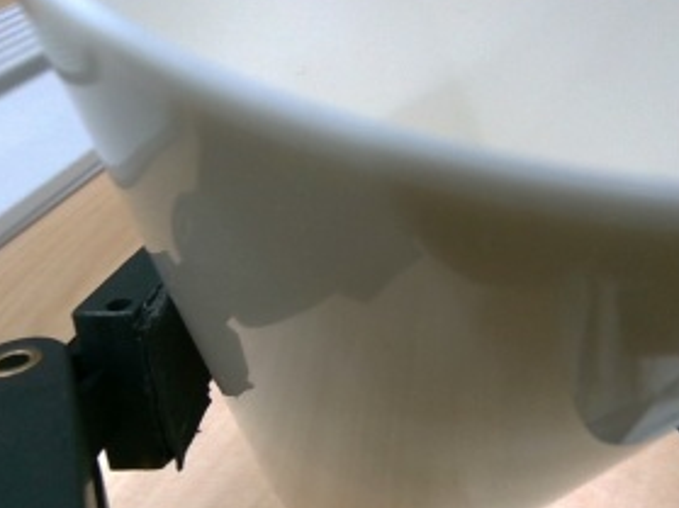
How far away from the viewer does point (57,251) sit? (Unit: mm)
Roughly 252 mm.
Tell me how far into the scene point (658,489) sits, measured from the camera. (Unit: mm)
182 mm.
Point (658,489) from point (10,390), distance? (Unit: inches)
That's roughly 8.1 in.
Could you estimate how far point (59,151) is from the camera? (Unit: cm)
Estimated at 27.4 cm.
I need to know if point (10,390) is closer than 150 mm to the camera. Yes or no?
Yes
